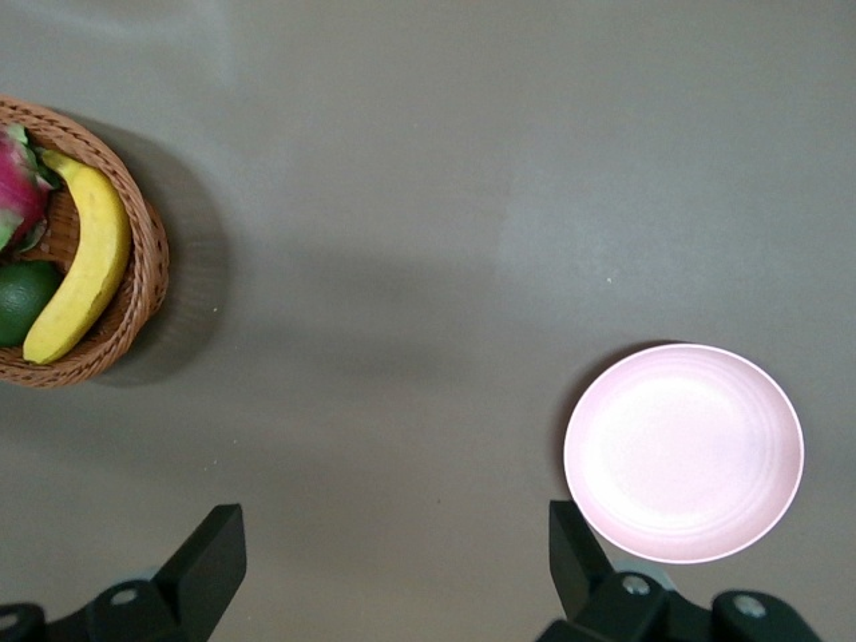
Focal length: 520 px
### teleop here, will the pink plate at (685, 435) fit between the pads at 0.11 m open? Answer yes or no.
No

